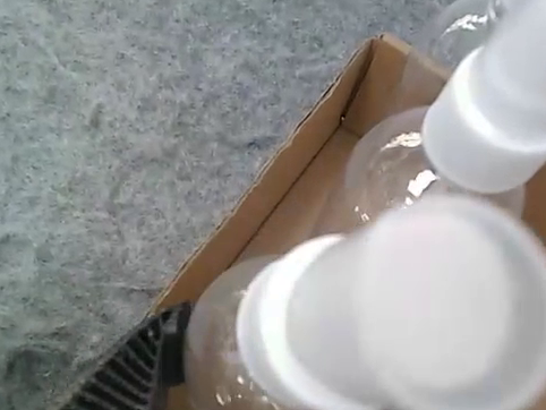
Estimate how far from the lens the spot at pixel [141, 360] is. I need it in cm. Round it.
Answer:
about 10 cm
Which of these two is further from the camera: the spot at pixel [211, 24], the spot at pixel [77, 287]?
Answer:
the spot at pixel [211, 24]
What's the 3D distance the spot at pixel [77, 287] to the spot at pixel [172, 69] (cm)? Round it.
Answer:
about 11 cm
